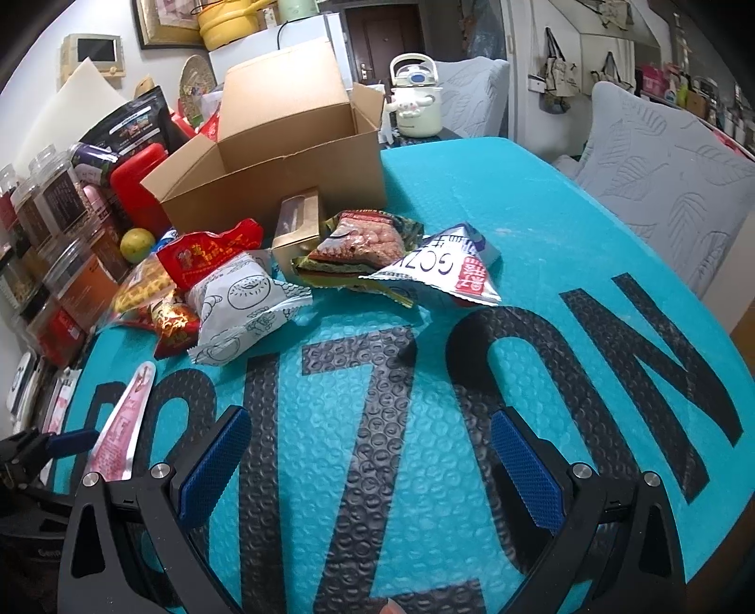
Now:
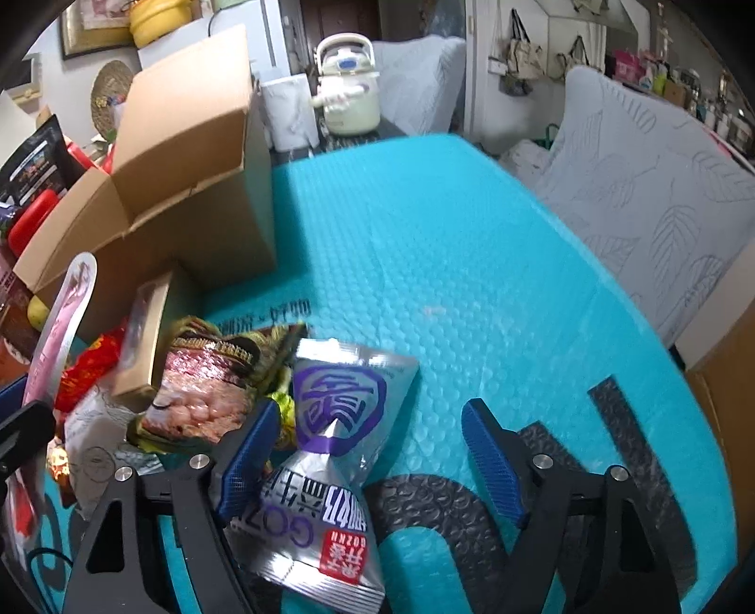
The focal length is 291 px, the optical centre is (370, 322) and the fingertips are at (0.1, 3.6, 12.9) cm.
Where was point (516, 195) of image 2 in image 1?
[555, 176]
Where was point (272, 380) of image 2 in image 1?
[411, 240]
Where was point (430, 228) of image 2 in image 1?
[496, 191]
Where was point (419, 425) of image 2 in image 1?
[503, 281]
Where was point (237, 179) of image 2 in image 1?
[367, 137]
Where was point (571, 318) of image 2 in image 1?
[596, 241]
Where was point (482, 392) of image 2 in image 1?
[541, 270]
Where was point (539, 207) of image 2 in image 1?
[571, 184]
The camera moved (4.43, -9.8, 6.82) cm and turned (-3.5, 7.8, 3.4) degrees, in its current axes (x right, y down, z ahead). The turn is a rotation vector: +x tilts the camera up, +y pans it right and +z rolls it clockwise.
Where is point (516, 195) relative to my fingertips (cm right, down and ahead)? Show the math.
Match in image 1: (555, 176)
Lens distortion: too large to triangulate
Depth by eye ~ 23.6 cm
Right of the camera ~ 14.0 cm
Down from the camera ~ -12.2 cm
Offset = (right, down, depth) - fingertips = (14.0, -12.2, 23.6) - (0.1, 3.6, 12.9) = (13.9, -15.8, 10.7) cm
If I closed now, would that point be between the fingertips? no
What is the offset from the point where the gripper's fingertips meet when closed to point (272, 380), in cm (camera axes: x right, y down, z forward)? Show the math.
Match in image 1: (411, 240)
Lens distortion: small
Corrected for the turn = (411, 240) rotated by (3.5, -7.8, -3.4) degrees = (366, 220)
Shift in y = 220 - 380 = -160 px
Pixels from centre = 220 - 322 = -102 px
Depth = (focal length * move down - pixels from centre * move ahead) / shift = (291 * (-9.8) - (-102) * 6.82) / (-160) = (-2851.8 - (-695.64)) / (-160) = -2156.16 / (-160) = 13.5 cm
Right of the camera ~ -4.8 cm
Down from the camera ~ 2.8 cm
Offset = (right, down, depth) - fingertips = (-4.8, 2.8, 13.5) - (0.1, 3.6, 12.9) = (-4.9, -0.8, 0.6) cm
If I closed now, would that point be between the fingertips? maybe
